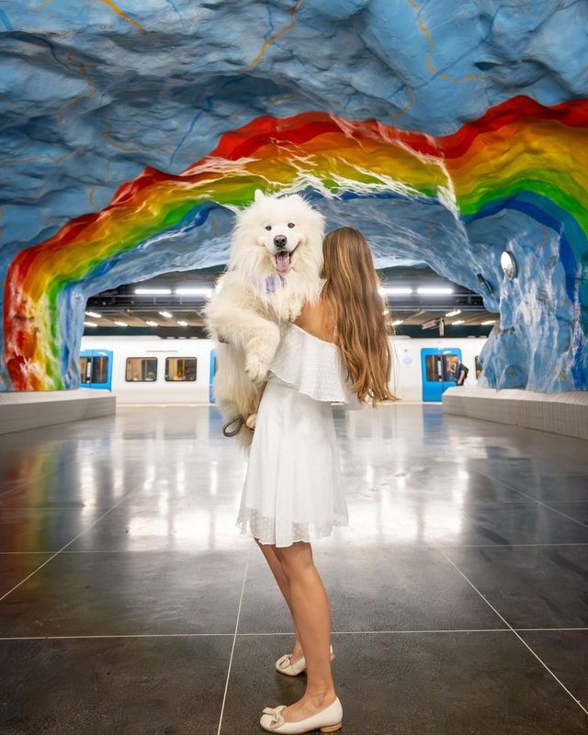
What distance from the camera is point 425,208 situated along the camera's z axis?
26.4ft

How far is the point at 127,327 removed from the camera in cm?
2331

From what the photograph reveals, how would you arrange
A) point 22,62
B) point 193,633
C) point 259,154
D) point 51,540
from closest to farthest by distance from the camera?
point 193,633 < point 51,540 < point 22,62 < point 259,154

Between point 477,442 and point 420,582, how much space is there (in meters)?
4.91

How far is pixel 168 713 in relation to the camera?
1.33 m

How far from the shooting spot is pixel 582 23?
13.4ft

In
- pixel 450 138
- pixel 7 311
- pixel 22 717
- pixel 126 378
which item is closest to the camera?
pixel 22 717

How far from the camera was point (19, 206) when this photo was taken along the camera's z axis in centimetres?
691

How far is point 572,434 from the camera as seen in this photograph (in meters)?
7.07

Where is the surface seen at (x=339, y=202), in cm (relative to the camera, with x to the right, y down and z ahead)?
(78, -285, 850)

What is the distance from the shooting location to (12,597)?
2.03 meters

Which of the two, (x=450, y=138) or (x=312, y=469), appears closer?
(x=312, y=469)

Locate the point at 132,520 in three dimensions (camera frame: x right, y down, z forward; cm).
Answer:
(-100, 95, 306)

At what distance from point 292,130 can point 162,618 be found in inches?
240

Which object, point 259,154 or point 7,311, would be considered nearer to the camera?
point 259,154

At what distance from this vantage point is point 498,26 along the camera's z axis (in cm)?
411

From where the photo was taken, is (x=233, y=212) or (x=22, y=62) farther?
(x=233, y=212)

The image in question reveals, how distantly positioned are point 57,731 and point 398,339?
17.7 meters

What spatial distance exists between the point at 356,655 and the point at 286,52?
516cm

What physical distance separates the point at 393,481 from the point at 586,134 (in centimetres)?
437

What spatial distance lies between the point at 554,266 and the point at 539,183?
1471 millimetres

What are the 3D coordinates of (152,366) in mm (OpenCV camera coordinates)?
(-5080, -49, 17625)

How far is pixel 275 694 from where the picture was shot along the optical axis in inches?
55.4
